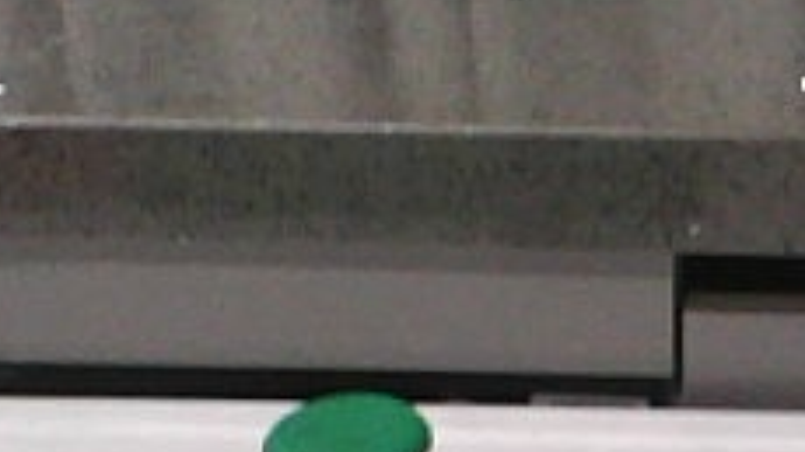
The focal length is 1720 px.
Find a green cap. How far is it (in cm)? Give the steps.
Location: (348, 446)
Endpoints: (264, 446), (428, 446)
Size in pixels = 428 - 264 = 164 px
Actual size: about 3.7 cm
Depth = focal length * actual size / size in pixels = 1720 * 3.7 / 164 = 38.8 cm
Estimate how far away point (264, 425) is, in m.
0.556
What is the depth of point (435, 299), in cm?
56.4
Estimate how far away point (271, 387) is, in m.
0.582
